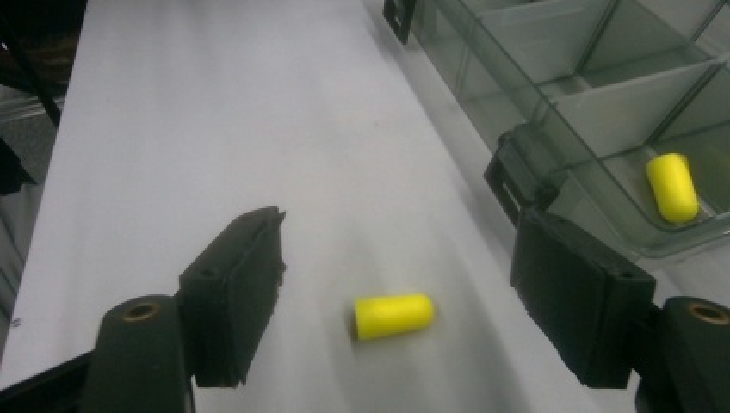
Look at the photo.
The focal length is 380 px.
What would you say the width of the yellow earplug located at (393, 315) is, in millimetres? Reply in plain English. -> To fit around the yellow earplug located at (393, 315), the fingers should spread 12 millimetres.
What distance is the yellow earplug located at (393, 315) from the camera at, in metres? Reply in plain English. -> The range from the camera to the yellow earplug located at (393, 315) is 0.11 metres.
